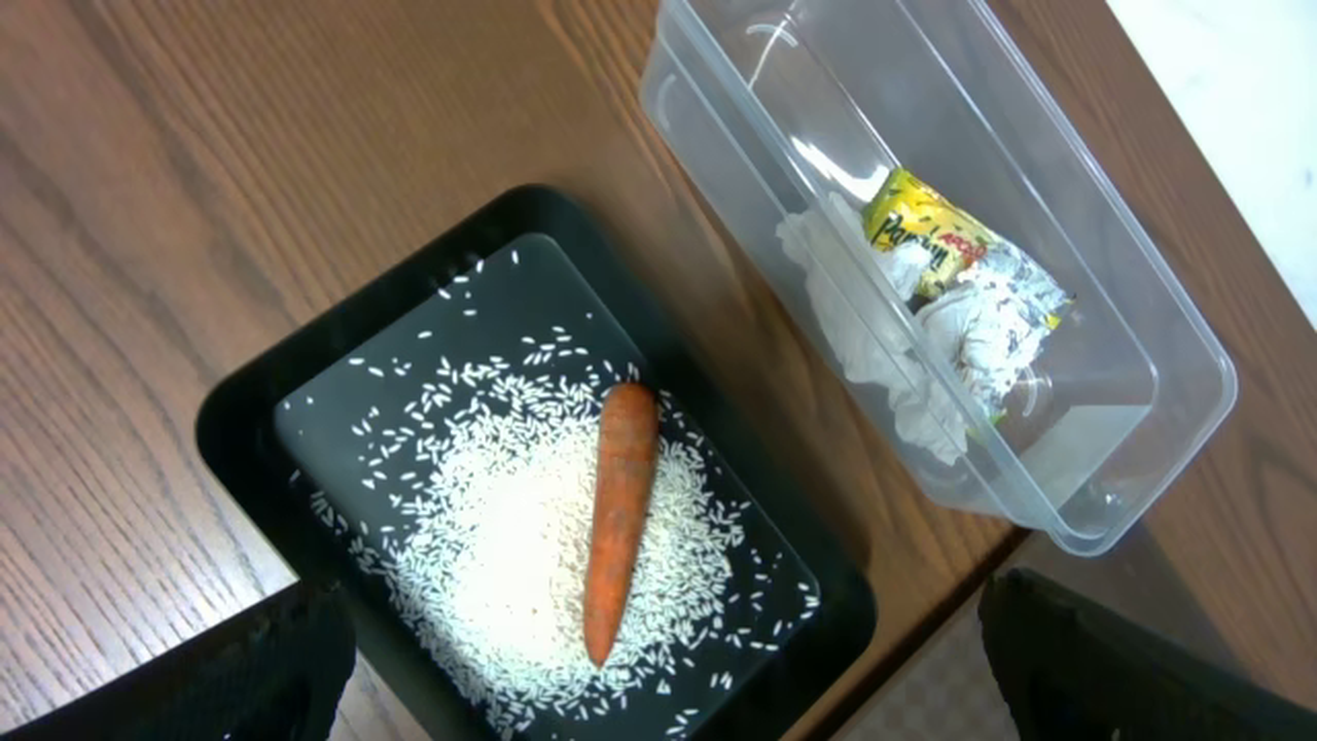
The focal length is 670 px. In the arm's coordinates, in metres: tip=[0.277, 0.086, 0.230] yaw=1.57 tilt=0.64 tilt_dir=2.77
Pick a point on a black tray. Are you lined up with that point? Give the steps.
Black tray: pixel (254, 420)
Where the gripper would land if it went straight down: (530, 502)
Offset right in the picture ≈ -0.122 m
Offset up in the picture ≈ 0.035 m
Picture right, in the arm's axes = (cos(yaw), sin(yaw)) = (cos(1.57), sin(1.57)) = (0.001, 1.000)
Picture up, in the arm's axes = (-sin(yaw), cos(yaw)) = (-1.000, 0.001)
Move = offset right × picture right + offset up × picture up = -0.122 × (0.001, 1.000) + 0.035 × (-1.000, 0.001) = (-0.035, -0.122) m
Target = tip + move = (0.277, 0.086) + (-0.035, -0.122) = (0.242, -0.036) m
Length of the move = √((-0.035)² + (-0.122)²) = 0.127 m
Lined up (within 0.02 m)? 0.127 ≥ 0.02, so no
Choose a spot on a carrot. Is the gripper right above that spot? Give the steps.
Carrot: pixel (628, 420)
Where the gripper would land if it went straight down: (530, 502)
Offset right in the picture ≈ 0.041 m
Offset up in the picture ≈ 0.038 m
Picture right, in the arm's axes = (cos(yaw), sin(yaw)) = (cos(1.57), sin(1.57)) = (0.001, 1.000)
Picture up, in the arm's axes = (-sin(yaw), cos(yaw)) = (-1.000, 0.001)
Move = offset right × picture right + offset up × picture up = 0.041 × (0.001, 1.000) + 0.038 × (-1.000, 0.001) = (-0.038, 0.041) m
Target = tip + move = (0.277, 0.086) + (-0.038, 0.041) = (0.239, 0.127) m
Length of the move = √((-0.038)² + 0.041²) = 0.056 m
Lined up (within 0.02 m)? 0.056 ≥ 0.02, so no
